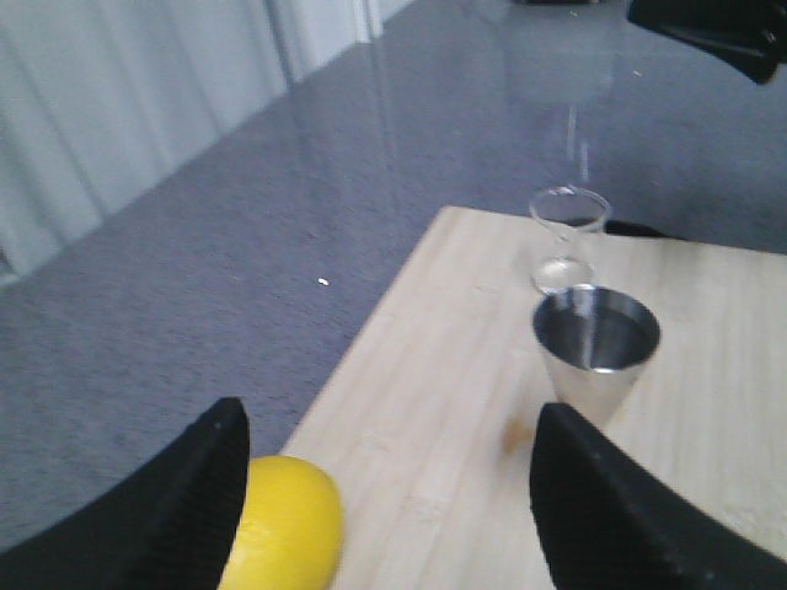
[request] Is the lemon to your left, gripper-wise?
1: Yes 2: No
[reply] 1
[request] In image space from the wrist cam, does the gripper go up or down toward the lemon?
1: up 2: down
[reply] 2
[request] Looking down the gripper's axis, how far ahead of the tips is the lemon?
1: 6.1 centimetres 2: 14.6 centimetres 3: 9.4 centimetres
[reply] 3
